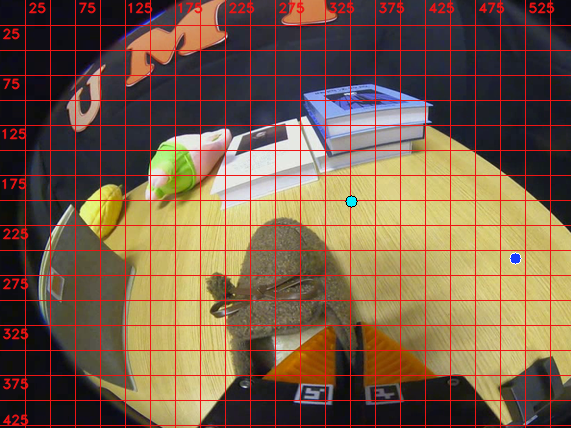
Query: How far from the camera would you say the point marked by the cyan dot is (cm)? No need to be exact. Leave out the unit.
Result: 28
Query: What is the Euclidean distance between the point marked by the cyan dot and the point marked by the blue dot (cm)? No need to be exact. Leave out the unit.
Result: 21
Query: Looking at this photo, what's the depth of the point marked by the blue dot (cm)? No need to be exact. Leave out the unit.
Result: 13
